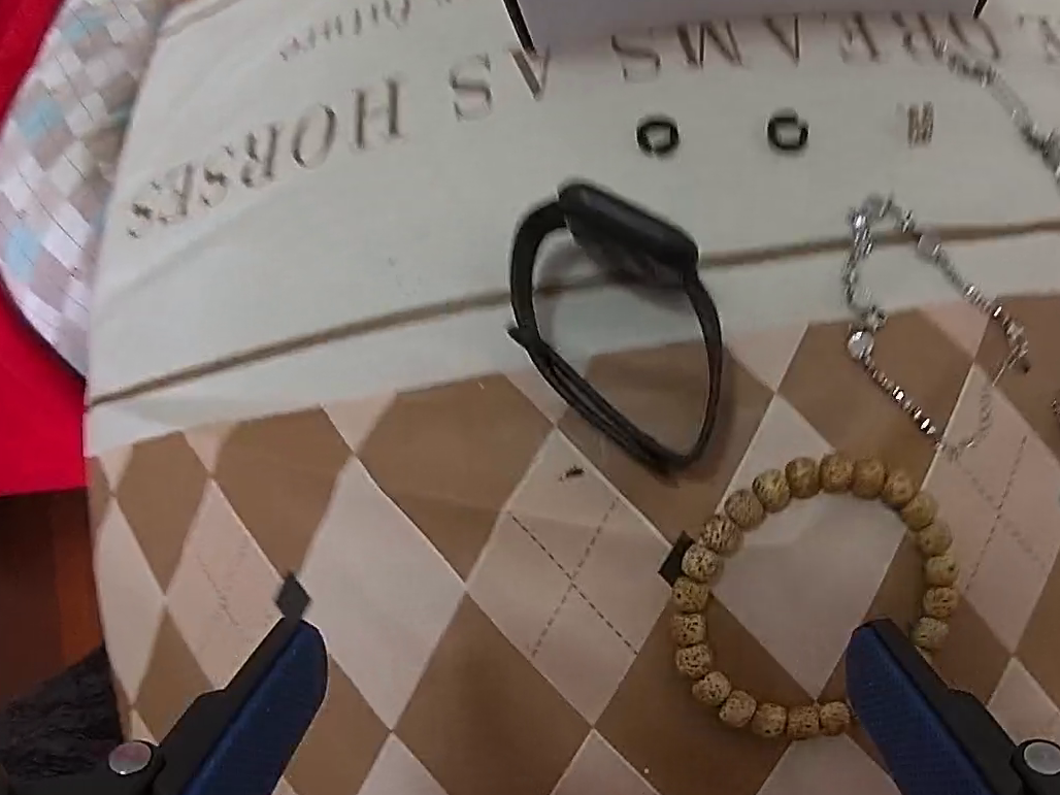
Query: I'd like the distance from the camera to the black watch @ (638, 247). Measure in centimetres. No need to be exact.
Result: 15 centimetres.
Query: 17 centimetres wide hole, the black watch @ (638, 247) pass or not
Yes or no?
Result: Yes.
